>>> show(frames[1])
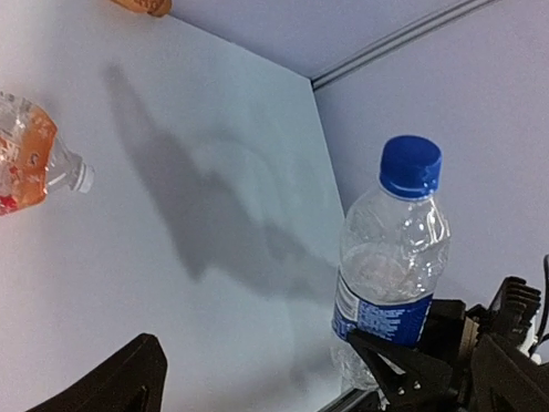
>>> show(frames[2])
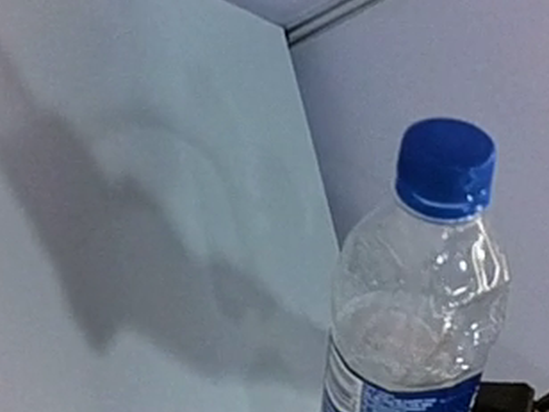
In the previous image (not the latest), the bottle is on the right.
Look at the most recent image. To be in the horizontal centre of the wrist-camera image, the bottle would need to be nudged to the left.
